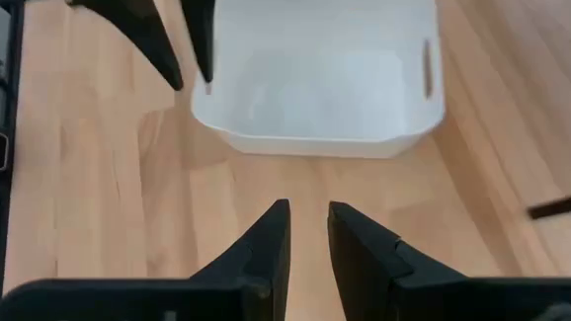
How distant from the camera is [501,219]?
0.28 m

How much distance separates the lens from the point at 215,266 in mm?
64

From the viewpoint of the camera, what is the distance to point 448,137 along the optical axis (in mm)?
309

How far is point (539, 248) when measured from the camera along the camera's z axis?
0.27m

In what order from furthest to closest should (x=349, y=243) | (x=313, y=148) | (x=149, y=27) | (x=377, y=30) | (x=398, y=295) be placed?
(x=377, y=30) > (x=313, y=148) > (x=149, y=27) > (x=349, y=243) > (x=398, y=295)

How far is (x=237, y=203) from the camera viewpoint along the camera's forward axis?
0.31m

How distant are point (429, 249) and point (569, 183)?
0.14m

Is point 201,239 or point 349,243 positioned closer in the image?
point 349,243

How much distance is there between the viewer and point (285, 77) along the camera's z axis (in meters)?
0.35

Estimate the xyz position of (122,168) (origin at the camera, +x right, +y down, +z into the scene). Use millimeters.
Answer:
(-171, 8, 335)

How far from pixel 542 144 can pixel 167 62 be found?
0.33 metres

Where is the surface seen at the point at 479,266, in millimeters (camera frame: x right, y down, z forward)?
(164, 89, 272)

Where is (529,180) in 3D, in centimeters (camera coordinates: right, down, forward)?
(22.0, 1.8, 29.0)

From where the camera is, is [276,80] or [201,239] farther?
[276,80]

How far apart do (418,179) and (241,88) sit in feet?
0.67

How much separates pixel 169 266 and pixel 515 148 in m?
0.34

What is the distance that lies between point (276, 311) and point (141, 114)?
1.091 ft

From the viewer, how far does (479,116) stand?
0.31 meters

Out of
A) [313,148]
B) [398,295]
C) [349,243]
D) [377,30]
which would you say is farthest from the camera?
[377,30]

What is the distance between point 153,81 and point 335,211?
1.084 feet

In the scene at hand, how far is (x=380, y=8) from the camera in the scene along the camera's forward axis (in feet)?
1.01

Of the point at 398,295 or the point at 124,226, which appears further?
the point at 124,226

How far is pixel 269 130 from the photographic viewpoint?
13.01 inches
